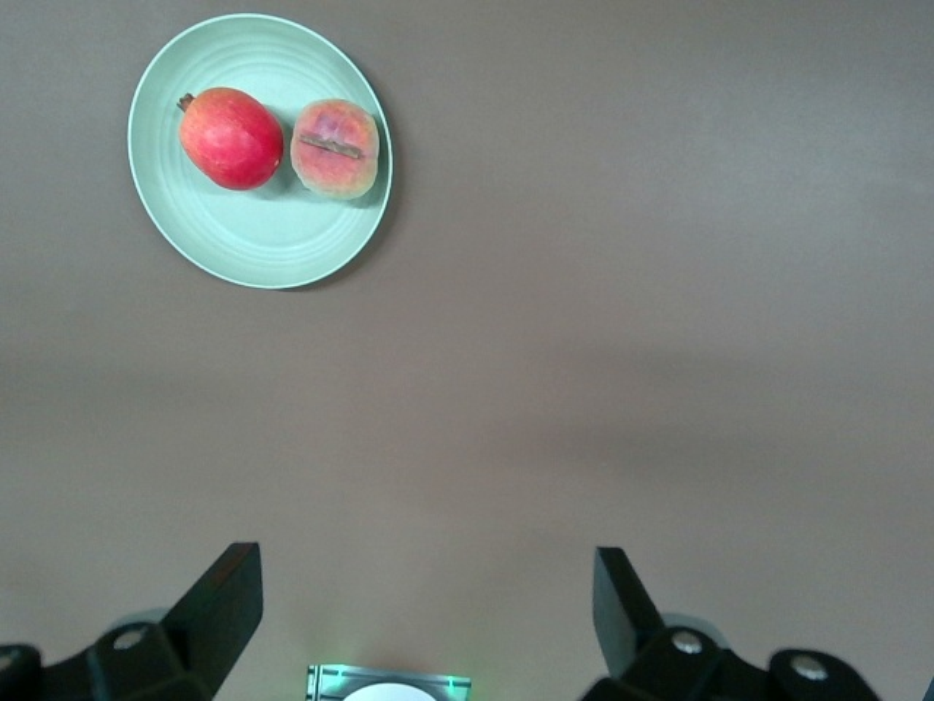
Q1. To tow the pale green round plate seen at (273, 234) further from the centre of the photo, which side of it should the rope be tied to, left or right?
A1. Left.

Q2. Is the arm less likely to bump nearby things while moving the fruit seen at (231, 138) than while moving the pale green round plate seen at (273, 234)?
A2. Yes.

